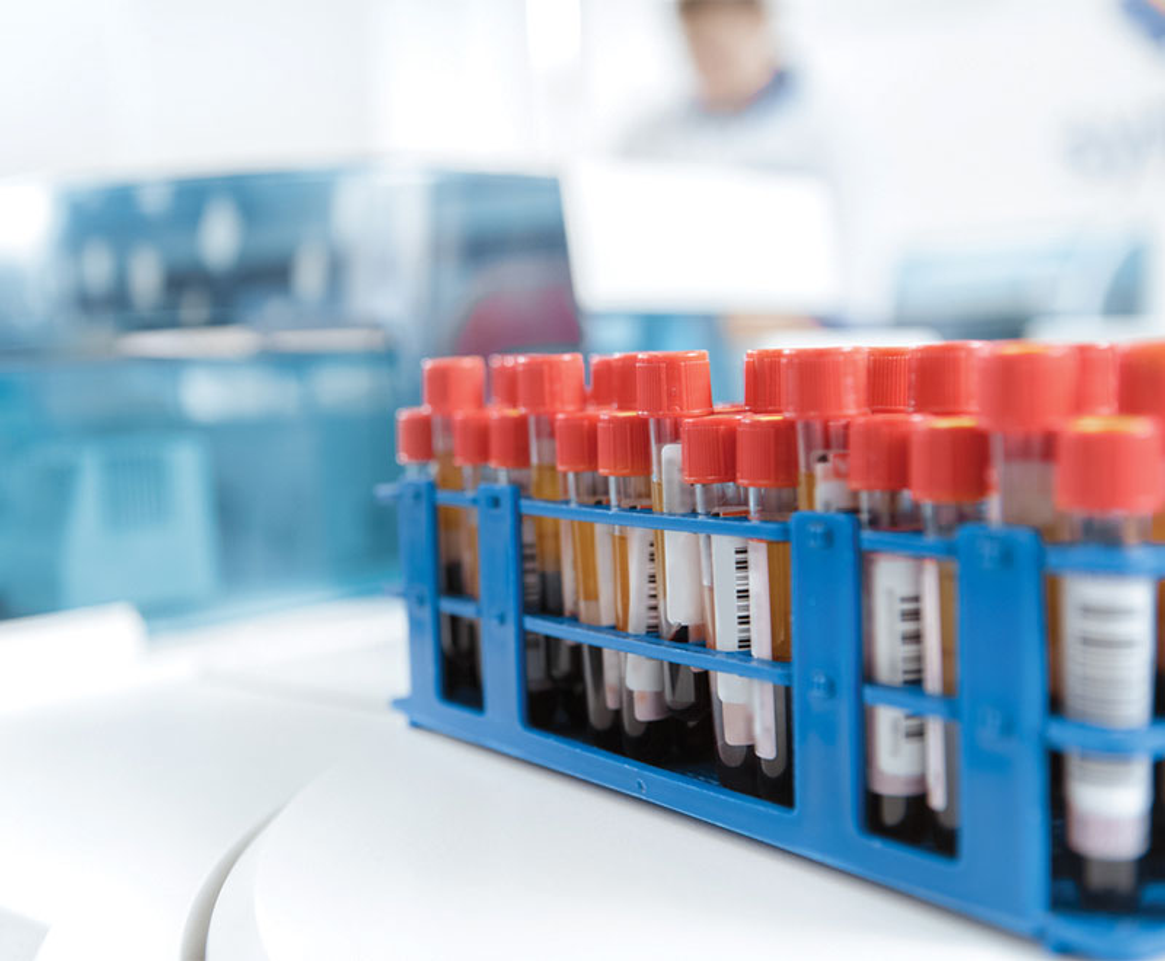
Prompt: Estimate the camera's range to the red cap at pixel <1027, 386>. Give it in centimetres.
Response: 37.0 cm

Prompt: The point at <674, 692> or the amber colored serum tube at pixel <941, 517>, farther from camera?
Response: the point at <674, 692>

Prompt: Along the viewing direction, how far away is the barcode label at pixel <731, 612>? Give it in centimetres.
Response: 43.2 cm

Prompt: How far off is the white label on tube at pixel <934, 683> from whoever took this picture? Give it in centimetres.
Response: 39.1 cm

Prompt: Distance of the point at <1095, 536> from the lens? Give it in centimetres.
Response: 36.8 cm

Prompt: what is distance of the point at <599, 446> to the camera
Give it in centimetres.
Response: 46.8 cm

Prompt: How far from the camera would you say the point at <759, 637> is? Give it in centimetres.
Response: 42.8 cm

